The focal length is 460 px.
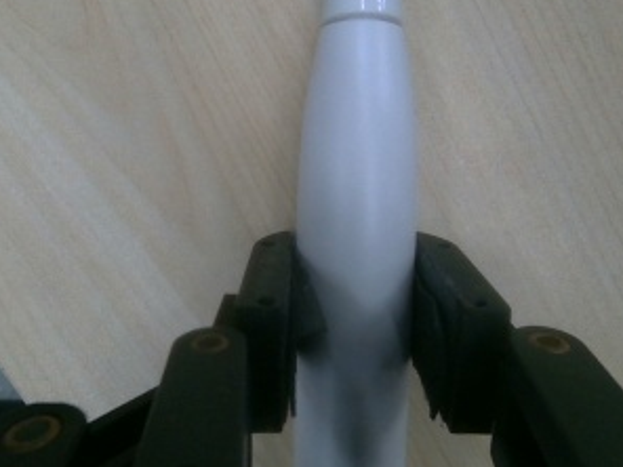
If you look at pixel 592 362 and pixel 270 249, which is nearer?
pixel 592 362

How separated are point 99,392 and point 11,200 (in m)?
0.055

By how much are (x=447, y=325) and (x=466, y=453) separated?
0.068 m

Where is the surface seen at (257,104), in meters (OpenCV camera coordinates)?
(-0.013, -0.031, 0.109)

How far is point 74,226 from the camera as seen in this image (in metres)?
0.114

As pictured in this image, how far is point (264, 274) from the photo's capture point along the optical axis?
7.9 cm

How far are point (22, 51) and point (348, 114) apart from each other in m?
0.082

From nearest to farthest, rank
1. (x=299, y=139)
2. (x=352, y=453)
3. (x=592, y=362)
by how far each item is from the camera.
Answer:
(x=592, y=362), (x=352, y=453), (x=299, y=139)

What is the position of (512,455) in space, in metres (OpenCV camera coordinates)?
(0.030, 0.033, 0.067)

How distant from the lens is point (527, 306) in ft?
0.383

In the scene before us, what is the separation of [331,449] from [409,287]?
0.034 metres

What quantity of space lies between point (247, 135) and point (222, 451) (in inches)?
3.02

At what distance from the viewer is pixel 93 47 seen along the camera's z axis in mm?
107

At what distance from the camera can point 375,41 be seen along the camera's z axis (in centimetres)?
7.9

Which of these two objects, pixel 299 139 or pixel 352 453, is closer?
pixel 352 453

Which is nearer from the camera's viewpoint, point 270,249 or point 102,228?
point 270,249

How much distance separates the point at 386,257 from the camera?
0.269 ft

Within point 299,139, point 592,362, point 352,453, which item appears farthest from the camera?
point 299,139

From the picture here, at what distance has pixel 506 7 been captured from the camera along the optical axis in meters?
0.105

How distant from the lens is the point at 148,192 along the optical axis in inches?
4.42

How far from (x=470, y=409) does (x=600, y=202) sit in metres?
0.069

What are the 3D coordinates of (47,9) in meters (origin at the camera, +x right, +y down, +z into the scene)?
(-0.061, -0.052, 0.105)

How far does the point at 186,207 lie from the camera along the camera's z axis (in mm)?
113
